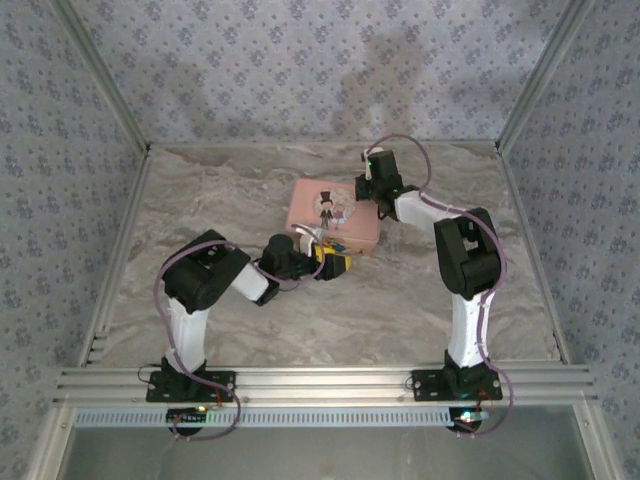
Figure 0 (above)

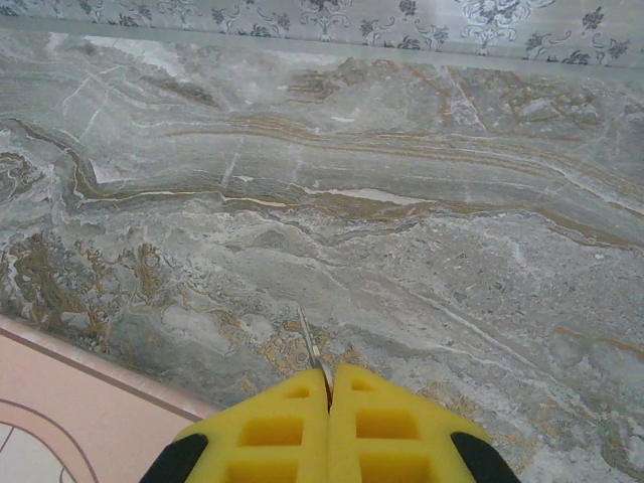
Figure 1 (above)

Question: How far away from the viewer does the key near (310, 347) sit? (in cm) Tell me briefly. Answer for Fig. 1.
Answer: Around 18.1cm.

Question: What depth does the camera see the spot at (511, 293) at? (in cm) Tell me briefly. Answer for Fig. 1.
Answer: The spot at (511, 293) sits about 18.9cm away.

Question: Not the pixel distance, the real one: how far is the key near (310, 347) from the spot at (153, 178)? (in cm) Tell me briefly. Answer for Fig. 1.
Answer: Around 13.9cm.

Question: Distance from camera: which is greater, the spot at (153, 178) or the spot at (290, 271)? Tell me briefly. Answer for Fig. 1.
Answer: I'd go with the spot at (153, 178).

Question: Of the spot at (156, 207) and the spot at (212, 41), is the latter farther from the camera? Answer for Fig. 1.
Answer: Yep.

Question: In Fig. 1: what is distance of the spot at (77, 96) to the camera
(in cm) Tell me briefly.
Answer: The camera is 26.8cm from the spot at (77, 96).

